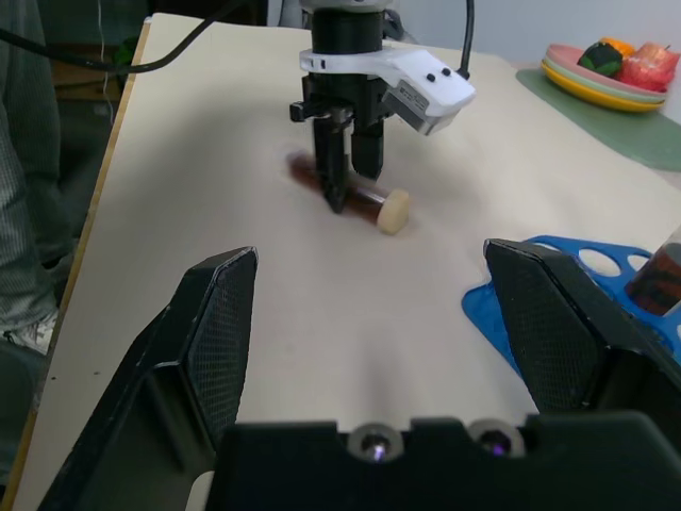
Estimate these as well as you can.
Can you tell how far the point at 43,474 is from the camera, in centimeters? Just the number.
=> 16.7
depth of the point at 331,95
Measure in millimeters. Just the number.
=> 276
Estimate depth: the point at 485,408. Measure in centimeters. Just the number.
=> 22.1
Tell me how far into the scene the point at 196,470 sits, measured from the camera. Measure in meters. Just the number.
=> 0.069
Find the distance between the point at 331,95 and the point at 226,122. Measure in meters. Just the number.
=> 0.155
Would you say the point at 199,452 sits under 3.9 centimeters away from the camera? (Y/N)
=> N
